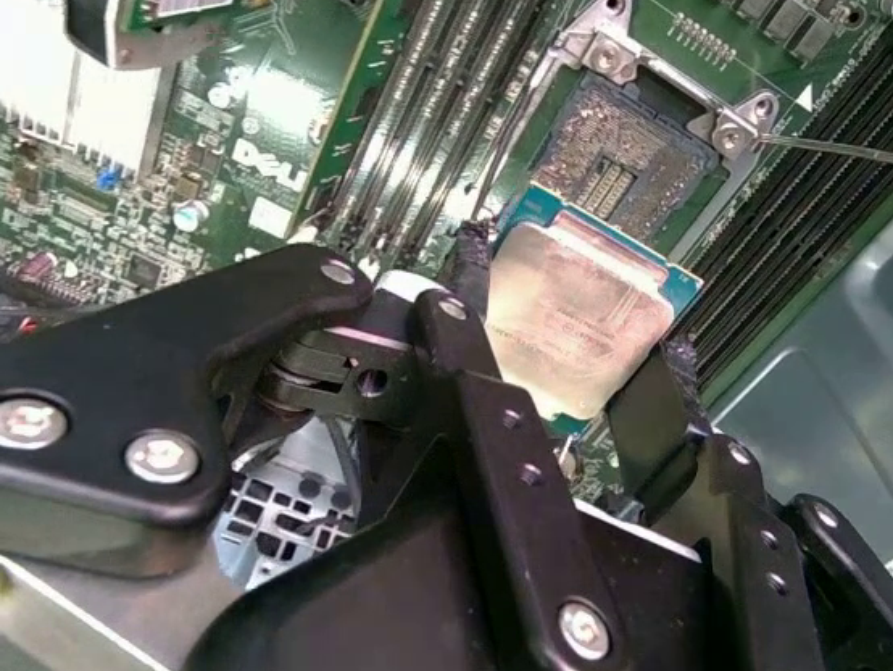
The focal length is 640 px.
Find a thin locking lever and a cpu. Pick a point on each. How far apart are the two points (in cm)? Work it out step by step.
Thin locking lever: pixel (855, 149), depth ~ 15.7 cm
Cpu: pixel (579, 305), depth ~ 14.2 cm
Difference in the image plane ~ 8.1 cm
Depth difference = 15.7 - 14.2 = 1.5 cm
Straight-line distance = sqrt(difference in the image plane**2 + depth difference**2) = sqrt(8.1**2 + 1.5**2) = 8.2 cm
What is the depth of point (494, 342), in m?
0.147
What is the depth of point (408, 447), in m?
0.097
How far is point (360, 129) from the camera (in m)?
0.197
